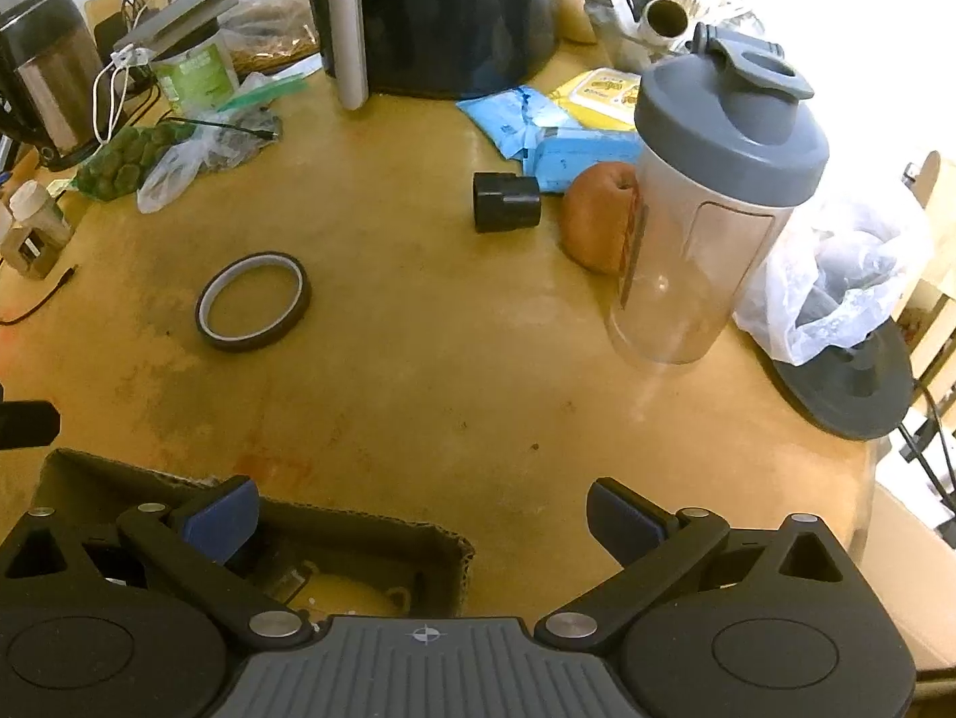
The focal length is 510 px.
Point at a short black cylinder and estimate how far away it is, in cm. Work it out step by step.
Location: (507, 203)
Edge pixels: (506, 172), (506, 231)
Size in pixels = 231 - 172 = 59 px
Physical size ≈ 4.3 cm
Depth = focal length · physical size / size in pixels = 510 · 4.3 / 59 = 37.2 cm
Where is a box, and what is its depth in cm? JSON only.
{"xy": [364, 538], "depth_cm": 21.8}
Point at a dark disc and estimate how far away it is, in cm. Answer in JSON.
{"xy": [848, 383], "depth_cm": 25.2}
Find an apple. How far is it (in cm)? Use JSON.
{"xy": [600, 215], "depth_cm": 29.7}
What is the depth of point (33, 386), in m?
0.35
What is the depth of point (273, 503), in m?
0.20
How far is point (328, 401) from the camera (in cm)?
30.9
